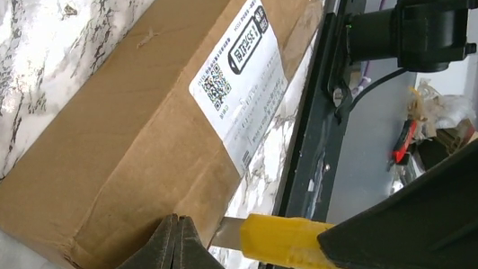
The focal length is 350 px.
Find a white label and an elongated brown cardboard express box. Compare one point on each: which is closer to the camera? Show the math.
White label: pixel (239, 85), depth ≈ 17.6 cm
Elongated brown cardboard express box: pixel (155, 139), depth ≈ 13.9 cm
Depths: 13.9 < 17.6
Answer: elongated brown cardboard express box
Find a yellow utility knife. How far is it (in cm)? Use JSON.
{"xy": [283, 242], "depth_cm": 15.1}
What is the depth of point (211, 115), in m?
0.162
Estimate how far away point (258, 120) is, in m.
0.193
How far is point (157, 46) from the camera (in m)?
0.174
